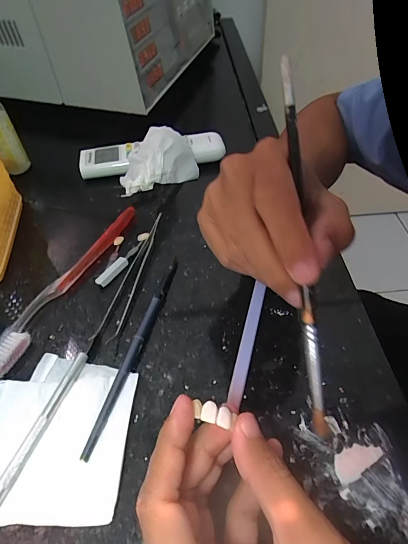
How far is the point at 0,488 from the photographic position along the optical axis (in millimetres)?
203

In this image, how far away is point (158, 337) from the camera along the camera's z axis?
0.269 meters

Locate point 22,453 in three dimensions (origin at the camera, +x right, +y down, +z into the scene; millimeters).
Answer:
(-109, 109, 214)

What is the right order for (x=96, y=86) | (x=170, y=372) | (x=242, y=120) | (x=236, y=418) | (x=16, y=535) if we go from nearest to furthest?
(x=236, y=418) → (x=16, y=535) → (x=170, y=372) → (x=96, y=86) → (x=242, y=120)

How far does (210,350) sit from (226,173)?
0.421 feet

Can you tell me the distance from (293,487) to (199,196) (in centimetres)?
29.0

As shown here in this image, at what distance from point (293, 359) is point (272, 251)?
4.39 inches

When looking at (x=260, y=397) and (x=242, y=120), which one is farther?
(x=242, y=120)

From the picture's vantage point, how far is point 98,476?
0.208m

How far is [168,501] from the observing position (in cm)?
13.8

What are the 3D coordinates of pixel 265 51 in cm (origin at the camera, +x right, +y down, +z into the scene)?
(16.5, -59.5, 95.9)

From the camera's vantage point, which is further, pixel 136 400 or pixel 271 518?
pixel 136 400

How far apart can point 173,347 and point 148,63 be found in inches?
16.07

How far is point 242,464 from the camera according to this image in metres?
0.157

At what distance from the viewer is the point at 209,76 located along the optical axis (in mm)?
680

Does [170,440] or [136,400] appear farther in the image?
[136,400]

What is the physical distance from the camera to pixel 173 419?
0.157 m

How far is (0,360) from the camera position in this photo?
0.251m

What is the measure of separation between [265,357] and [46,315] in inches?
6.87

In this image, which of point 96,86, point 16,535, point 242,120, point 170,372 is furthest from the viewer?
point 242,120

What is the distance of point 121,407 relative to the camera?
0.234m

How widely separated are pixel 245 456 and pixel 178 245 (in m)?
0.207

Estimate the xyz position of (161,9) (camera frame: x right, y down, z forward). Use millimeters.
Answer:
(-59, -366, 495)
